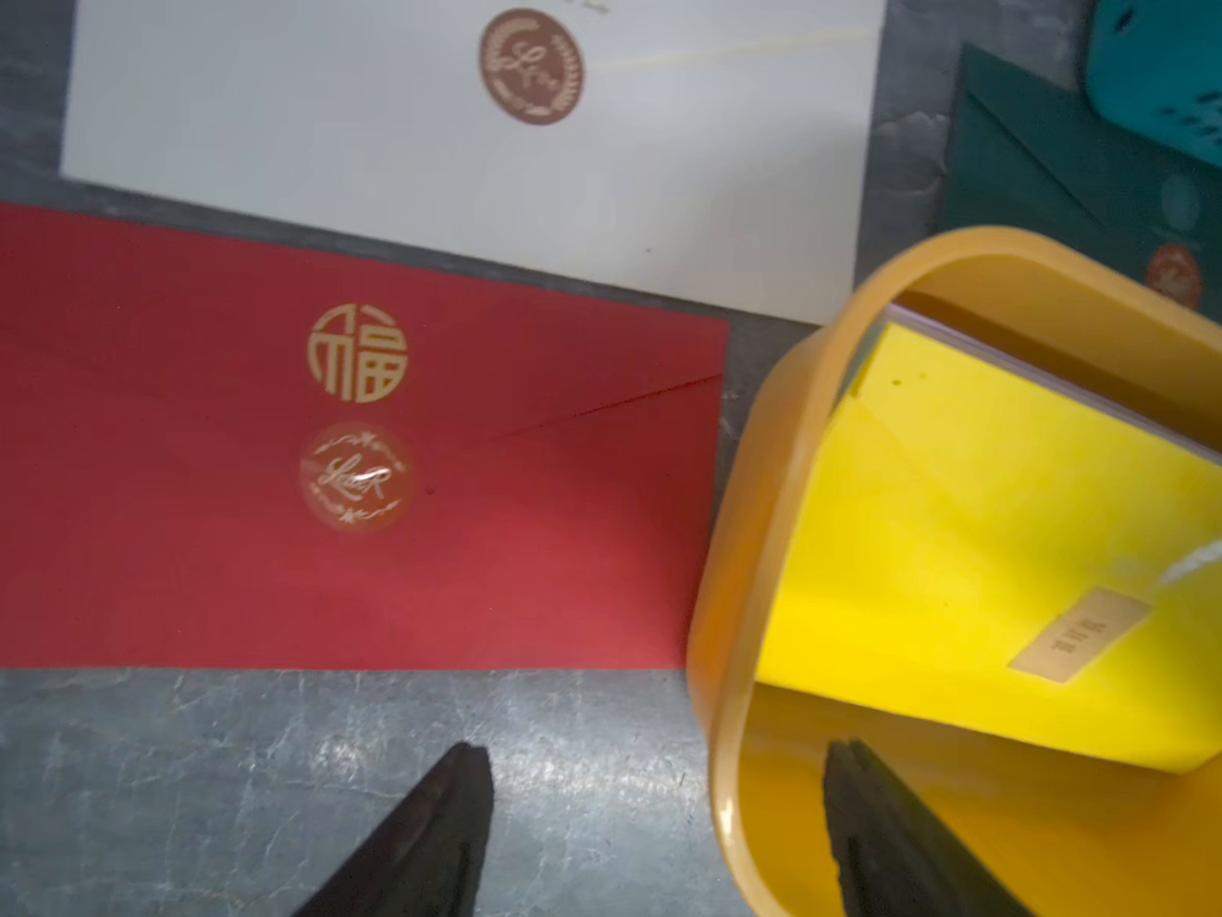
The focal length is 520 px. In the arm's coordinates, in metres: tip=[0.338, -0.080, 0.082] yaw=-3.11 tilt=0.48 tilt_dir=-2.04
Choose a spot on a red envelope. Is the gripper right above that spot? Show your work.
Red envelope: pixel (158, 523)
Where the gripper would land: (599, 623)
Error right in the picture ≈ -0.118 m
Error up in the picture ≈ 0.035 m
Picture right, in the arm's axes = (cos(yaw), sin(yaw)) = (cos(-3.11), sin(-3.11)) = (-1.000, -0.032)
Picture up, in the arm's axes = (-sin(yaw), cos(yaw)) = (0.032, -1.000)
Move = error right × picture right + error up × picture up = -0.118 × (-1.000, -0.032) + 0.035 × (0.032, -1.000) = (0.119, -0.031) m
New position = tip + move = (0.338, -0.080) + (0.119, -0.031) = (0.457, -0.111) m
Distance to move = √(0.119² + (-0.031)²) = 0.123 m
Lined up (within 0.02 m)? 0.123 ≥ 0.02, so no
